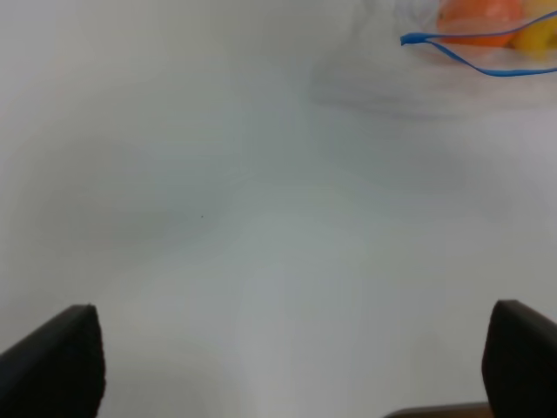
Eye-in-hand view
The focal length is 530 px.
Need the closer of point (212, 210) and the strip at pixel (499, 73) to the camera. Point (212, 210), I think.
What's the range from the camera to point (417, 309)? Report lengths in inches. Point (417, 309) sits about 13.8 in away.
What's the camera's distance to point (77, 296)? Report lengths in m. The depth is 0.340 m.
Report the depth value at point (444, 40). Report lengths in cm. Depth: 45.0 cm.
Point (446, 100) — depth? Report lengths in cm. 42.0 cm.
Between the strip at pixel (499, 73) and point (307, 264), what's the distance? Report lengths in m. Roughly 0.231 m in a straight line.
